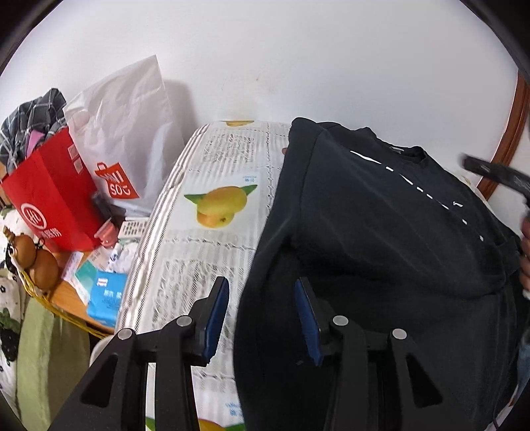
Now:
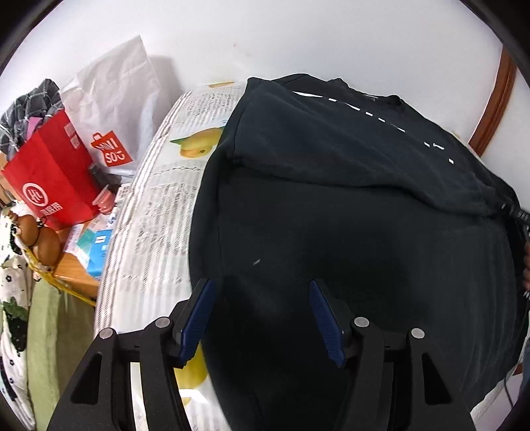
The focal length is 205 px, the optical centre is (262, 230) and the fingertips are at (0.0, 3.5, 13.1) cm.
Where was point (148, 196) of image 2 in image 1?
[160, 269]
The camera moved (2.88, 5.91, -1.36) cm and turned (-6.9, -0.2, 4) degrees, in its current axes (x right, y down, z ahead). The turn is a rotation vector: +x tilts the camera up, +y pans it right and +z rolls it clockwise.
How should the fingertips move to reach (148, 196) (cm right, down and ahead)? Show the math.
Match in image 1: (160, 269)
Lens distortion: too large to triangulate
Depth ≈ 19.3 cm
Right of the camera ≈ -12.3 cm
Down from the camera ≈ -3.6 cm
From the fingertips = (right, down, depth) - fingertips = (-12.3, -3.6, 19.3) - (0.0, 3.5, 13.1) = (-12.3, -7.1, 6.2) cm
Between the fingers? no
